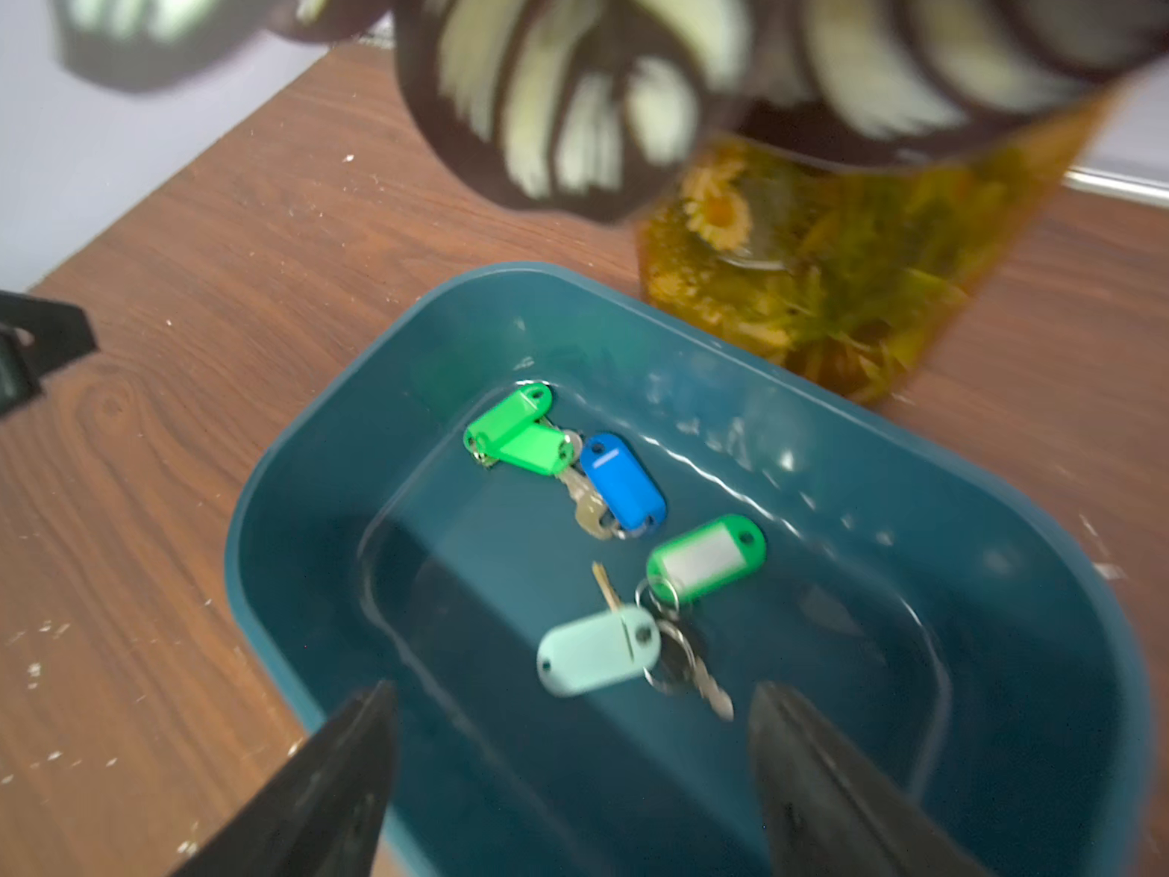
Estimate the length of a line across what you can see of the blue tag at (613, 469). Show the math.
Physical size ≈ 4.6 cm
Edges: (591, 437), (652, 527)
Size in pixels = sqrt((652 - 591)^2 + (527 - 437)^2) = 109 px
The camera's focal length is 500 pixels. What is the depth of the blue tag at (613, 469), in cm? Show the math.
Depth = focal length * physical size / size in pixels = 500 * 4.6 / 109 = 21.1 cm
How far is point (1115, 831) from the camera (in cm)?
10.6
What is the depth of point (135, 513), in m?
0.280
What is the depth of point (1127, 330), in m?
0.227
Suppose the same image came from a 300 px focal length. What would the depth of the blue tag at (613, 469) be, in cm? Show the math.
Depth = focal length * physical size / size in pixels = 300 * 4.6 / 109 = 12.7 cm
